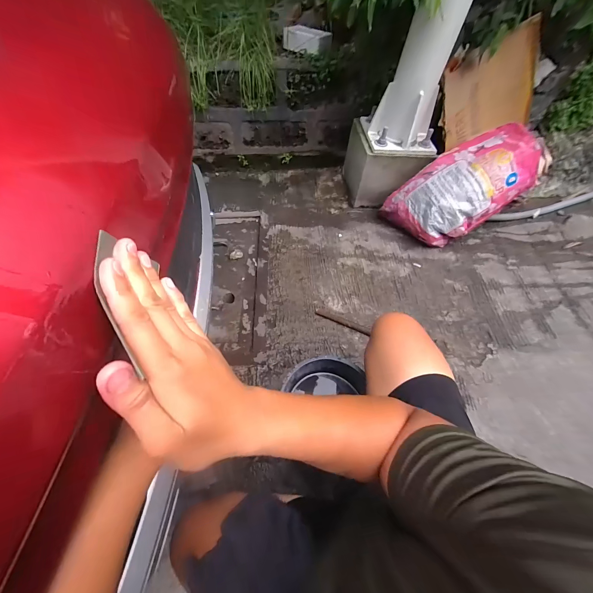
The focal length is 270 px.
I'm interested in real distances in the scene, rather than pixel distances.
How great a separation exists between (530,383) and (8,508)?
4.267ft

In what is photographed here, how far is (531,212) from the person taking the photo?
142.8 cm

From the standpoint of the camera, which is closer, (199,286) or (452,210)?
(199,286)

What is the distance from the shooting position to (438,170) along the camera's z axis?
47.08 inches

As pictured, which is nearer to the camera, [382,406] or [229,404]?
[229,404]

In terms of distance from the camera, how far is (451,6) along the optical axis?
914 millimetres

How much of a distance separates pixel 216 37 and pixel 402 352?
151.3 centimetres

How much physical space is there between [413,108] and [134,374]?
4.616ft

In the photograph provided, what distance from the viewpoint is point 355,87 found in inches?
53.27

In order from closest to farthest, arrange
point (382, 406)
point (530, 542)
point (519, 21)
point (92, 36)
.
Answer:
point (530, 542) → point (382, 406) → point (92, 36) → point (519, 21)

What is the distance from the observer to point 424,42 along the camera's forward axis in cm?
98.9

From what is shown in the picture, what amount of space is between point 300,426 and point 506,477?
16.2cm

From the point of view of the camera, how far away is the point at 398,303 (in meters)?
1.126

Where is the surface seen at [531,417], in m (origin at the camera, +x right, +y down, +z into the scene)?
(0.785, 0.406, 0.914)

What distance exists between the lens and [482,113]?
4.610 feet

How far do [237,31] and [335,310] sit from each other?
126.0 cm

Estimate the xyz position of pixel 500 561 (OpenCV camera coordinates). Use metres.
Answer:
(0.112, 0.145, 0.150)

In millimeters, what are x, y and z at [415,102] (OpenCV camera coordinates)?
(488, -797, 1123)

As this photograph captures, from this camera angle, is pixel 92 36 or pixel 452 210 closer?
pixel 92 36

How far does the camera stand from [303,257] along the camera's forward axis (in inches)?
51.04

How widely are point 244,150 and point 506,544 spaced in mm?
1748

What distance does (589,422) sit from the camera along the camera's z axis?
3.058 feet

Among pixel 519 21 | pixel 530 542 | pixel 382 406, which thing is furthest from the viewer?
pixel 519 21
